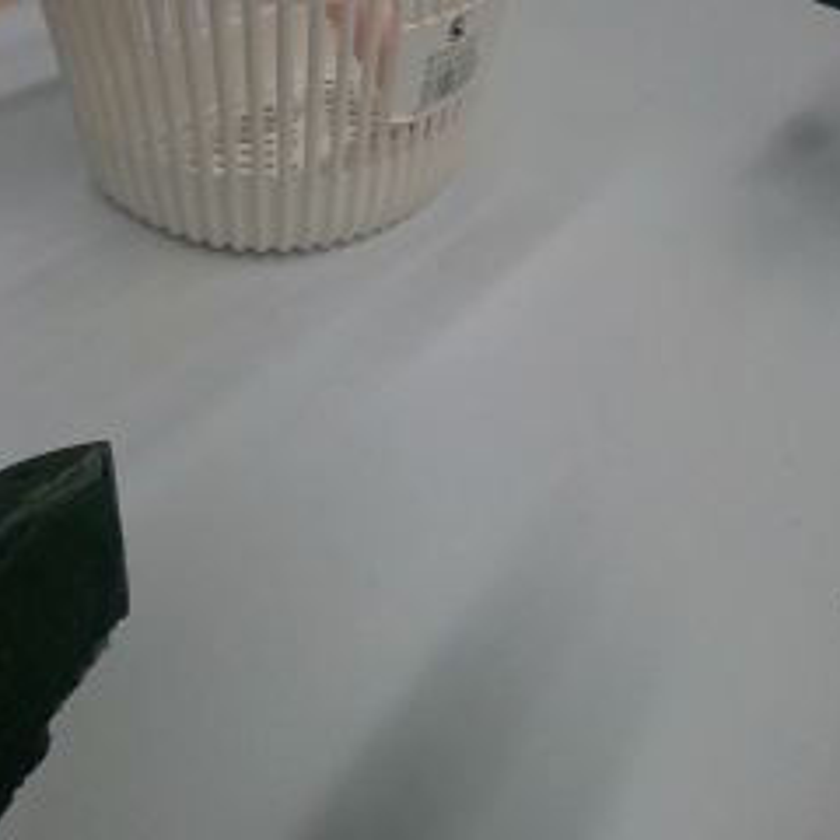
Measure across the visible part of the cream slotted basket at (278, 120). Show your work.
Physical size ~ 12.7 cm
Edges: (78, 126), (470, 126)
Apparent size = 470 - 78 = 392 px
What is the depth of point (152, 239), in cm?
25.3
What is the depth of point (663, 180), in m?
0.320
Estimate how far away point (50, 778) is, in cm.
14.9
